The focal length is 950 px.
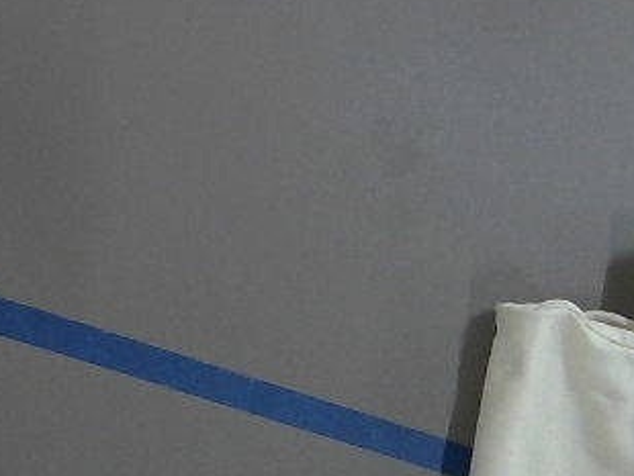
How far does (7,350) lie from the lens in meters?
0.253

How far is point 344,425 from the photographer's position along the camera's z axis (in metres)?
0.289

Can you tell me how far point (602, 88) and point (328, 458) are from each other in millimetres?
164

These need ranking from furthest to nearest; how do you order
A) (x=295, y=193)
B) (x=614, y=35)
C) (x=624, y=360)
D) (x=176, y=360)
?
(x=614, y=35) > (x=624, y=360) > (x=295, y=193) > (x=176, y=360)

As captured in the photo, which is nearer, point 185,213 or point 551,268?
point 185,213

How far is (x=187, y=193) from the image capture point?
0.917ft

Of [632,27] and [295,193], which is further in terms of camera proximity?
[632,27]

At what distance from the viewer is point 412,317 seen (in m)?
0.304

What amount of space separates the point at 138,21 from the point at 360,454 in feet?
0.477

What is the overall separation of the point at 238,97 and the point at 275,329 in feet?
0.235

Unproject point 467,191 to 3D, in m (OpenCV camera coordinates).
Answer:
(0.048, -0.016, 0.319)

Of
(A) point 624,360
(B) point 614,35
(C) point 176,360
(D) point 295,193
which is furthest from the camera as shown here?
(B) point 614,35

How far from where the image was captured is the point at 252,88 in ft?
0.962

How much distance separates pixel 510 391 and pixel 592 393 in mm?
29

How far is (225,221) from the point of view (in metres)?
0.283

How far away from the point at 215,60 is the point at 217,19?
14 millimetres

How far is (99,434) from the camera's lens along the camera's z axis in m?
0.259

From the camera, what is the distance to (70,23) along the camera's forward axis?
0.273m

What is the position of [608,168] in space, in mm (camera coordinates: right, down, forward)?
(99, -24, 344)

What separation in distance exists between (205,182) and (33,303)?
6.2 cm

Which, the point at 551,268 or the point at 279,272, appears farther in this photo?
the point at 551,268

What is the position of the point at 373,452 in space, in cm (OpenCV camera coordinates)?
(1.6, 6.3, 29.1)

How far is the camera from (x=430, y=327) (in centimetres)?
30.6
